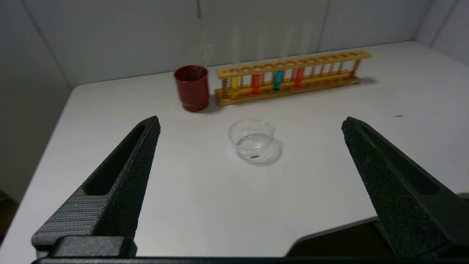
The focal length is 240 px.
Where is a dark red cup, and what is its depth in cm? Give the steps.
Position in the image: (191, 74)
Endpoints: (190, 65), (192, 111)
Size in the image = √((192 - 190)² + (111 - 65)²) = 46 px
Real size ≈ 11.1 cm
Depth = focal length · real size / size in the image = 240 · 11.1 / 46 = 57.9 cm
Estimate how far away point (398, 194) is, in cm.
8.0
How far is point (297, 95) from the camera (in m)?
0.613
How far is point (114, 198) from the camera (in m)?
0.075
